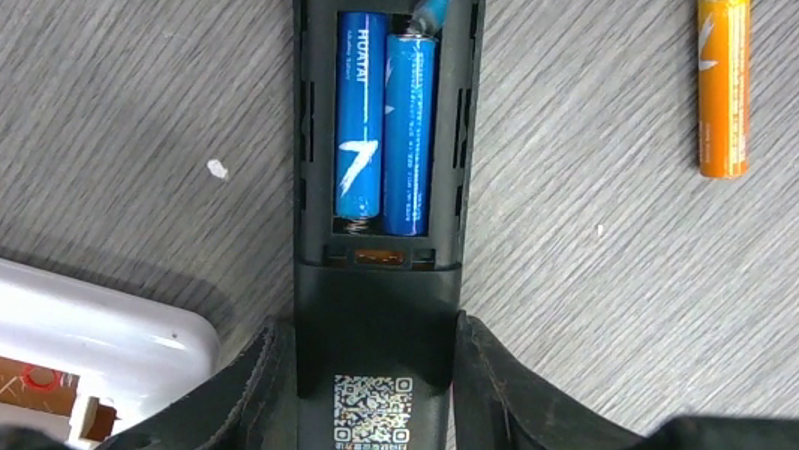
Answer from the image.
How far do I need to slide sideways to line up with the orange battery at 724,15? Answer in inches. Just the number. Positive means right.
+3.0

How much further along its pointing direction must the tool tip go to reach the level of the orange battery at 724,15? Answer in inches. Just the number.
1.6

What's the straight-line gap from fingertip to the QR code? Answer in inches. Just the number.
0.8

